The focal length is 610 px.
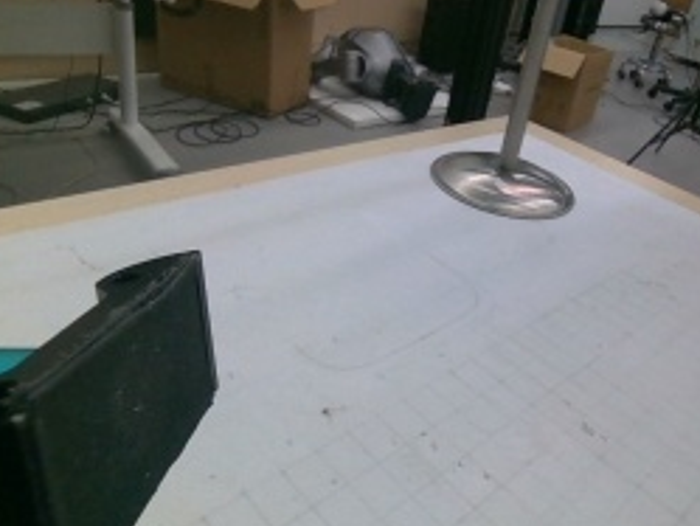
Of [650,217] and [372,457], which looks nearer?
[372,457]

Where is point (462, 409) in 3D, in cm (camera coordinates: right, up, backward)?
(6.4, -8.2, -34.1)

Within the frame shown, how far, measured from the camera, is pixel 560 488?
0.983ft

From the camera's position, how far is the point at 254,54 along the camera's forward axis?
2.364 metres

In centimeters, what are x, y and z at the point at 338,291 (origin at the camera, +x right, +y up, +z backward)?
(-0.6, -1.9, -42.4)

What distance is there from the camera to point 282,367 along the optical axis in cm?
35.6

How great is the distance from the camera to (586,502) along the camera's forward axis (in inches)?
11.54

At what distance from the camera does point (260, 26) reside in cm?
229.6

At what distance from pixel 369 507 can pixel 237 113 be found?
2.341 m

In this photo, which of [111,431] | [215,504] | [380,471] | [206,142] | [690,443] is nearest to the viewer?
[111,431]

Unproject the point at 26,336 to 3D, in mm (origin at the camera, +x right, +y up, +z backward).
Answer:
(-173, -39, -361)

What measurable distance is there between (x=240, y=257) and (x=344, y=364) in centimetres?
12.8

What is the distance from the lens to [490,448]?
12.50 inches

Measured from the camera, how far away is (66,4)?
1.829m

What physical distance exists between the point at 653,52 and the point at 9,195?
4134mm

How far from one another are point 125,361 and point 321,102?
2.654 metres

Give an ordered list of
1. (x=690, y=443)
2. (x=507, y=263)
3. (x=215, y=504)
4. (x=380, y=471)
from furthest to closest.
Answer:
(x=507, y=263), (x=690, y=443), (x=380, y=471), (x=215, y=504)

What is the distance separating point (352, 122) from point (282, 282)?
7.061 feet

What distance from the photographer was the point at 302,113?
2.568m

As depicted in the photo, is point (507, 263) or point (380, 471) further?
point (507, 263)

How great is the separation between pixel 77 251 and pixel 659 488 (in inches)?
15.14

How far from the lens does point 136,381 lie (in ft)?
0.232

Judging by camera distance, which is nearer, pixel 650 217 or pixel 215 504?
pixel 215 504
